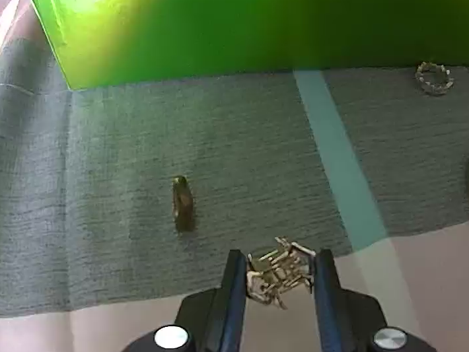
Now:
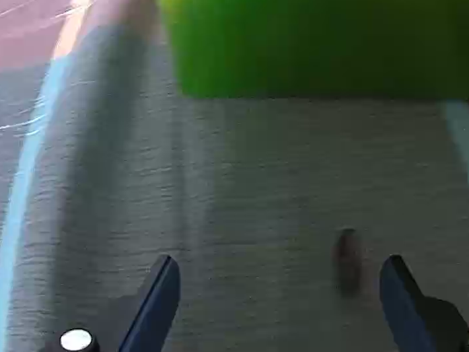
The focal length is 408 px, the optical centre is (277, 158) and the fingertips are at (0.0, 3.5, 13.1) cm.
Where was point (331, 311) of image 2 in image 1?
[169, 247]
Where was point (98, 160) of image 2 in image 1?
[4, 144]
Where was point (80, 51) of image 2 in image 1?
out of view
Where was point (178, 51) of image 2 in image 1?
[60, 53]
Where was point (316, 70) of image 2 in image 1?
[172, 54]
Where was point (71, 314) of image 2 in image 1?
out of view
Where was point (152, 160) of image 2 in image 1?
[45, 141]
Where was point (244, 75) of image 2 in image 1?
[116, 67]
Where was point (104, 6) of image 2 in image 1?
[19, 24]
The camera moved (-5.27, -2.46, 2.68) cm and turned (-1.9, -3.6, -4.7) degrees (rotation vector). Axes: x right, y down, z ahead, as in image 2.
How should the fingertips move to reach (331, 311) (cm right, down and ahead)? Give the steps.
In image 1: (169, 247)
Lens distortion: small
Corrected for the turn = (169, 247) rotated by (1.9, 3.6, 4.7) degrees = (190, 224)
Disparity in x = 190 - 331 = -141 px
Pixels from centre = 190 - 277 = -87 px
Depth = (focal length × move right - pixels from centre × move ahead) / disparity = (408 × (-5.27) - (-87) × 2.68) / (-141) = (-2150.16 - (-233.16)) / (-141) = -1917 / (-141) = 13.6 cm
Right of the camera ≈ 1.9 cm
Down from the camera ≈ 5.4 cm
From the fingertips = (right, down, depth) - fingertips = (1.9, 5.4, 13.6) - (0.0, 3.5, 13.1) = (1.9, 1.9, 0.5) cm
Between the fingers? no
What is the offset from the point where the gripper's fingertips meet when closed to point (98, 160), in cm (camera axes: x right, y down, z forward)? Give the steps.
In image 1: (4, 144)
Lens distortion: too large to triangulate
Depth ≈ 14.9 cm
Right of the camera ≈ -7.0 cm
Down from the camera ≈ 0.1 cm
From the fingertips = (right, down, depth) - fingertips = (-7.0, 0.1, 14.9) - (0.0, 3.5, 13.1) = (-7.0, -3.4, 1.8) cm
Between the fingers? no
